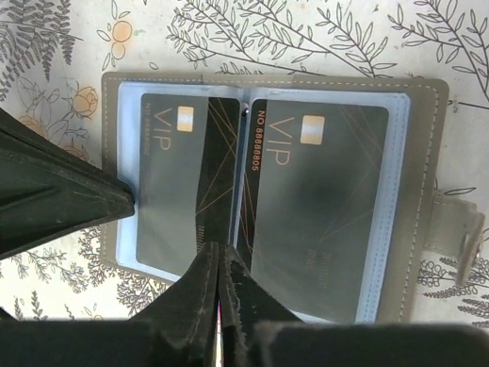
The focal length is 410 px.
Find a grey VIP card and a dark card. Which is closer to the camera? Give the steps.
Grey VIP card: at (174, 113), depth ≈ 18.5 cm
Dark card: at (316, 141), depth ≈ 16.0 cm
Depths: 16.0 < 18.5
Closer to the camera: dark card
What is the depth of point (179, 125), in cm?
18.4
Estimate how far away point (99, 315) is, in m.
0.238
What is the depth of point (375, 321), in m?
0.161
